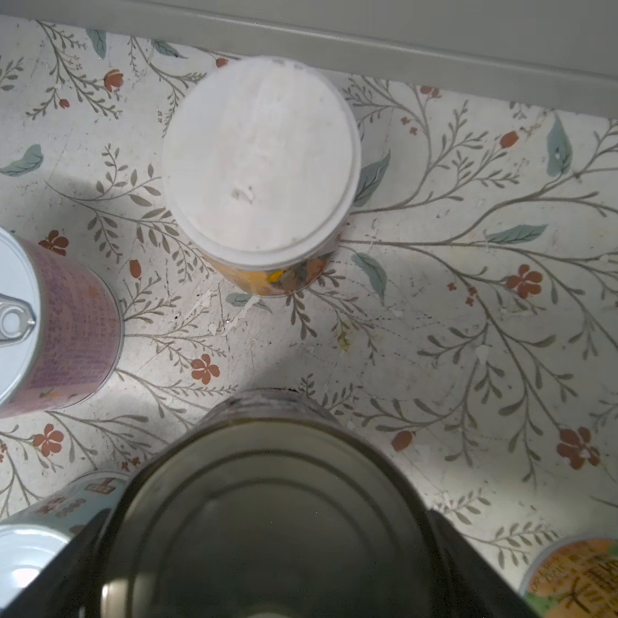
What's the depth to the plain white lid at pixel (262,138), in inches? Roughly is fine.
approximately 5 in
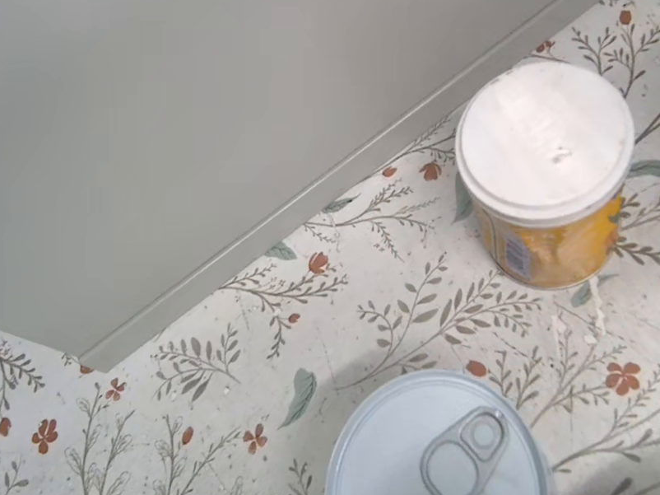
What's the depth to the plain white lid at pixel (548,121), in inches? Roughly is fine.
approximately 8 in
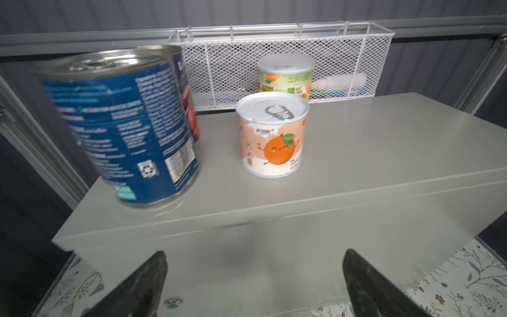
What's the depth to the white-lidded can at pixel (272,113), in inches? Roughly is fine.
approximately 7 in
